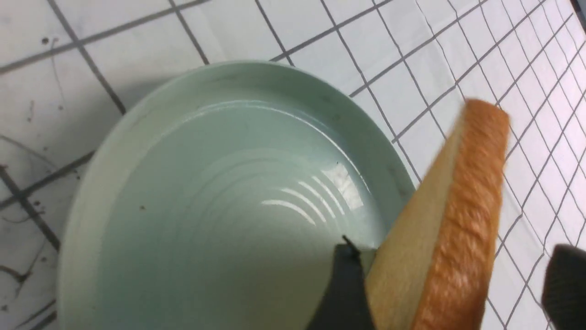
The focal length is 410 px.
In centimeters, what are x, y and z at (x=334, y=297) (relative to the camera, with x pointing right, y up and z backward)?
(0.8, -2.7, -8.8)

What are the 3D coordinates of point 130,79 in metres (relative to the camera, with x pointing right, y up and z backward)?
(-0.077, 0.042, -0.192)

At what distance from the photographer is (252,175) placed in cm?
21.6

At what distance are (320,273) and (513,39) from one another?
39.0 cm

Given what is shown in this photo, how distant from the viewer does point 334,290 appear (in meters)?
0.090

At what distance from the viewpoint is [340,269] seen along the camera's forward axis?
0.322ft

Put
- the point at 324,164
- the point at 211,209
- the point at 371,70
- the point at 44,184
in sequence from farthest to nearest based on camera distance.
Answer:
the point at 371,70 > the point at 324,164 > the point at 211,209 > the point at 44,184

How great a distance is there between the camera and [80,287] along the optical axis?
157 mm

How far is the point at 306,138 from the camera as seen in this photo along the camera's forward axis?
9.33 inches

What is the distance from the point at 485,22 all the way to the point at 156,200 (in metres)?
0.400

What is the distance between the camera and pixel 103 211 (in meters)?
0.167

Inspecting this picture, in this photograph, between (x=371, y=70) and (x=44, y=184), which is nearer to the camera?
(x=44, y=184)

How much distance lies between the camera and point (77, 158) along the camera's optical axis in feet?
0.558

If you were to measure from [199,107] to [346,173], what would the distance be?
0.318 ft

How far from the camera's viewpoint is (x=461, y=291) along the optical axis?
101 millimetres

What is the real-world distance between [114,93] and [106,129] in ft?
0.058

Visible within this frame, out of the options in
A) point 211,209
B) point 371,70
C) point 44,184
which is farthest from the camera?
point 371,70

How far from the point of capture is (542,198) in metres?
0.420

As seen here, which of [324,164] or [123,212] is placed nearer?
[123,212]

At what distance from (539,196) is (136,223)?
39.3cm

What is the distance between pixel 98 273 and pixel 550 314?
0.507 ft

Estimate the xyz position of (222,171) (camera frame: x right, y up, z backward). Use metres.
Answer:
(-0.037, 0.000, -0.206)

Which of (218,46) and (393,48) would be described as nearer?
(218,46)
